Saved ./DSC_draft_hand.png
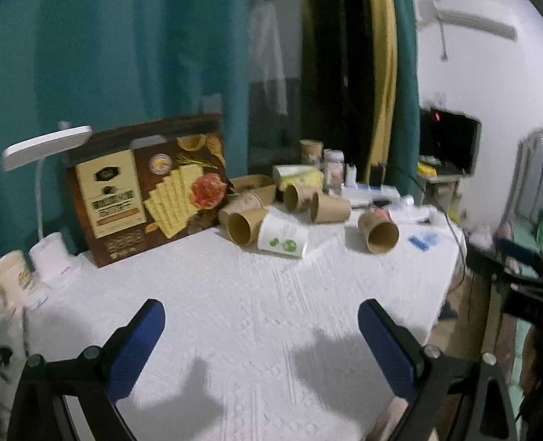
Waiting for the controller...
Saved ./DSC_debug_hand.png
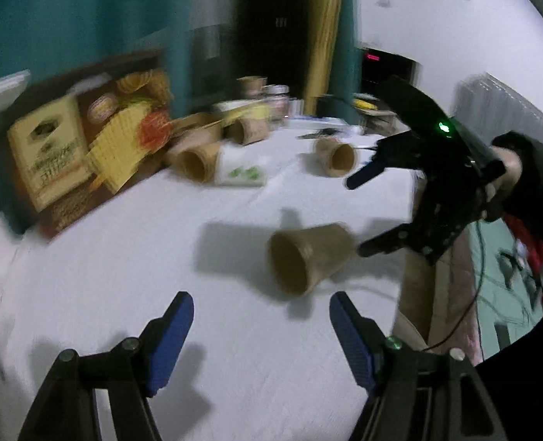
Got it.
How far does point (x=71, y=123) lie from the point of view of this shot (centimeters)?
25
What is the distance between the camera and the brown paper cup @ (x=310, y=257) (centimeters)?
22
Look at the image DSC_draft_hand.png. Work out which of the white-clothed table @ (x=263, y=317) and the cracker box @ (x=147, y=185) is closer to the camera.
white-clothed table
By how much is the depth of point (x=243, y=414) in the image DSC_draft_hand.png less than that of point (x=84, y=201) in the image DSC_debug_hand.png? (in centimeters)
14
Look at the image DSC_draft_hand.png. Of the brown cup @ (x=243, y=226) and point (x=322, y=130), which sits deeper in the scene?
point (x=322, y=130)
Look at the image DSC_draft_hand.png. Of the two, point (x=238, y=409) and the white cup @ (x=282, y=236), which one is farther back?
white cup @ (x=282, y=236)
